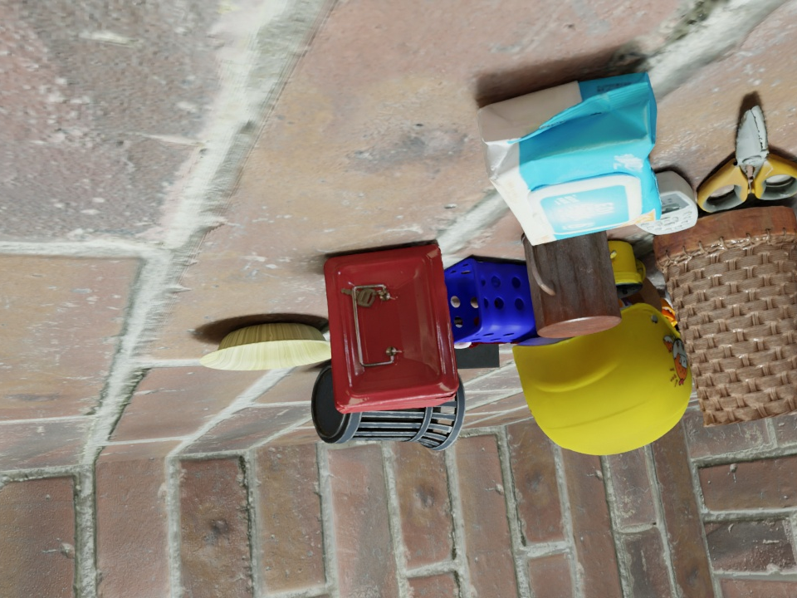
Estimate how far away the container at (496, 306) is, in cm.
88.1
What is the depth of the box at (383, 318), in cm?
80.2
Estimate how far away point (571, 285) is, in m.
0.721
